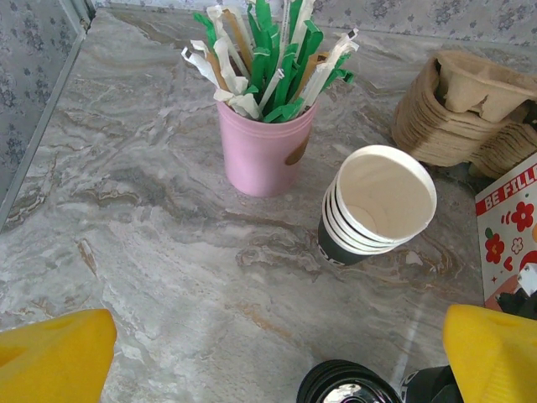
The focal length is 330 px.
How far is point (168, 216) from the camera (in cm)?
42.8
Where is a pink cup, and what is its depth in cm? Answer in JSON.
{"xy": [263, 153], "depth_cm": 34.9}
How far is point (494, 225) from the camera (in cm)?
41.2
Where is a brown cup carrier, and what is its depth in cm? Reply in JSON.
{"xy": [439, 136], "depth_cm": 38.7}
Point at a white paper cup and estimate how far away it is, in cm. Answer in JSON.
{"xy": [384, 189], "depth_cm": 34.1}
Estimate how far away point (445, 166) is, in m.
0.44
